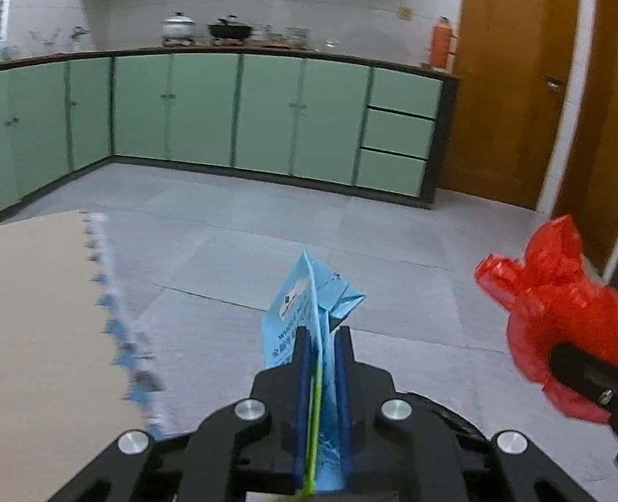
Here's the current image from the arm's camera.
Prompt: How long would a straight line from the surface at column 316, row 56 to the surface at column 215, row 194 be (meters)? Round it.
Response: Just about 0.9 metres.

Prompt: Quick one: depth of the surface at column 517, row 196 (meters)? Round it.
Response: Estimated at 2.5 metres.

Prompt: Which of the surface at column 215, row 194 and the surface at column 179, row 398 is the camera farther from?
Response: The surface at column 215, row 194 lies farther out.

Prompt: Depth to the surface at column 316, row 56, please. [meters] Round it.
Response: That's 1.8 metres.

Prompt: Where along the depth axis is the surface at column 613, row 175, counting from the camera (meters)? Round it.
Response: Around 1.7 metres.

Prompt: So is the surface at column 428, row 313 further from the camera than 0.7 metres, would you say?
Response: Yes

